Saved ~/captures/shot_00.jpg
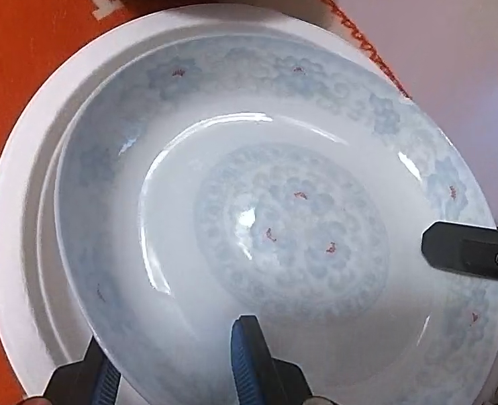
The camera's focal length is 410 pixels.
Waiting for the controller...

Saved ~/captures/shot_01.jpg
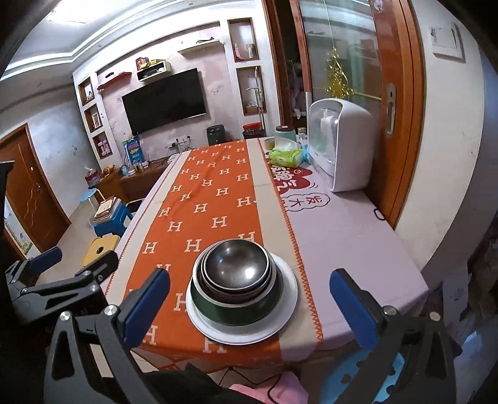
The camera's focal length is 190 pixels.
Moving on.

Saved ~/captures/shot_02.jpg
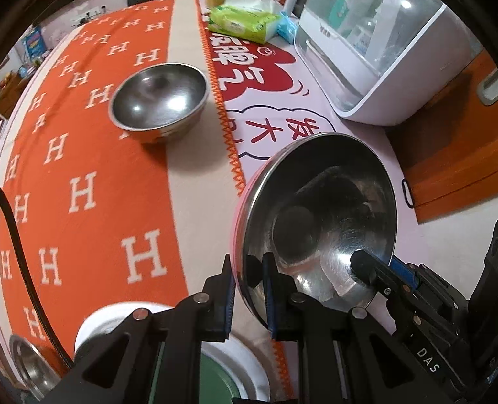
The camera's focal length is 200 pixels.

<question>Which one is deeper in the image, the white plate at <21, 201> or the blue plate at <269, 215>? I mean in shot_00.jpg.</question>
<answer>The blue plate.</answer>
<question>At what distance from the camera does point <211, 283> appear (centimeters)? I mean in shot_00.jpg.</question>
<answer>Approx. 13.7 cm.</answer>
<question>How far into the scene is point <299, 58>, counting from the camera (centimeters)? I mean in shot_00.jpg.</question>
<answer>Approx. 18.1 cm.</answer>
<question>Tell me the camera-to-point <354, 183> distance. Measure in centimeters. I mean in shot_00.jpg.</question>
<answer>Approx. 18.1 cm.</answer>
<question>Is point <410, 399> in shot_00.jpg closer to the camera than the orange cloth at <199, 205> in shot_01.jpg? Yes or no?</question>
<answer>Yes.</answer>
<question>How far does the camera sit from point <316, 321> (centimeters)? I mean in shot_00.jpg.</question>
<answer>Approx. 14.6 cm.</answer>
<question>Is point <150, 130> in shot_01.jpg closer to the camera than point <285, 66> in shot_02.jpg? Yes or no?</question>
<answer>No.</answer>
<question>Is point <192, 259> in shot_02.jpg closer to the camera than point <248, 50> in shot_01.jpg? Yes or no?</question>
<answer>Yes.</answer>
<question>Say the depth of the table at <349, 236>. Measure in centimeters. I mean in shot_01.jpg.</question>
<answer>Approx. 45.0 cm.</answer>
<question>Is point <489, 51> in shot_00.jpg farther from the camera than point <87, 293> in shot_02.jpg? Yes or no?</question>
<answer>Yes.</answer>
